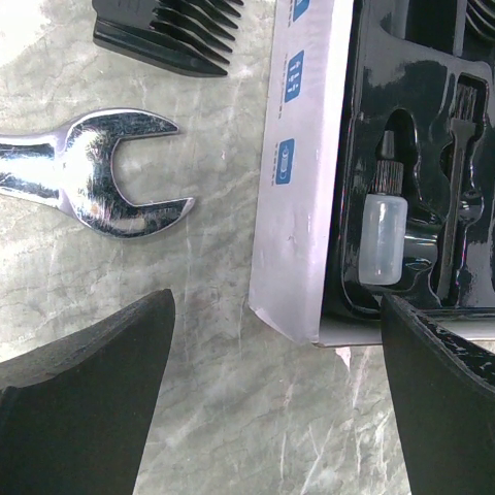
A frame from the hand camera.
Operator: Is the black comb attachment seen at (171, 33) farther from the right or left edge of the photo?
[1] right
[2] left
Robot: [1] right
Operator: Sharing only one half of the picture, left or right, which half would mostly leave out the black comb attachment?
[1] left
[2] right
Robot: [2] right
